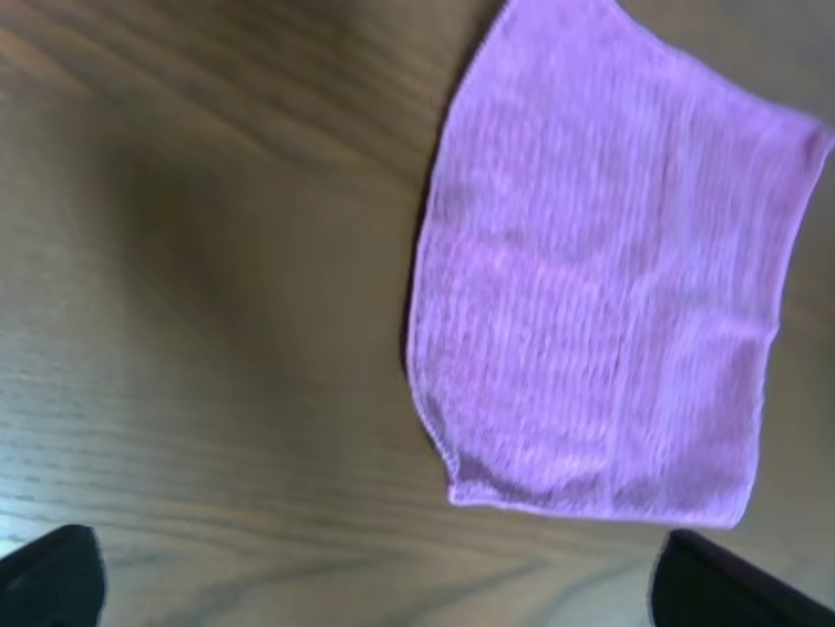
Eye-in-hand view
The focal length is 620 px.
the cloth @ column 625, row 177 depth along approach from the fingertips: 307 millimeters
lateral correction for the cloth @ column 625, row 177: right 153 millimeters
